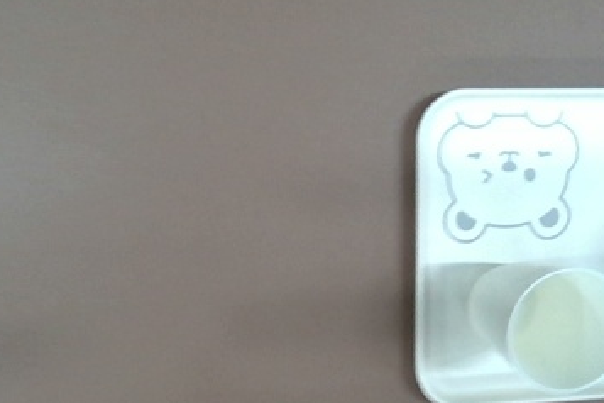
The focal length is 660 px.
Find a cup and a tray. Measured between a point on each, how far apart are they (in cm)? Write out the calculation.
Cup: at (557, 320), depth ~ 43.0 cm
Tray: at (587, 176), depth ~ 46.3 cm
Offset in the image plane ~ 10.5 cm
Depth offset = 46.3 - 43.0 = 3.3 cm
Straight-line distance = sqrt(offset in the image plane**2 + depth offset**2) = sqrt(10.5**2 + 3.3**2) = 11.0 cm
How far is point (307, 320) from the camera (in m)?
0.45
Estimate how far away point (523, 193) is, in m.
0.46
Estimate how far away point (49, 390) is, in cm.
43.7
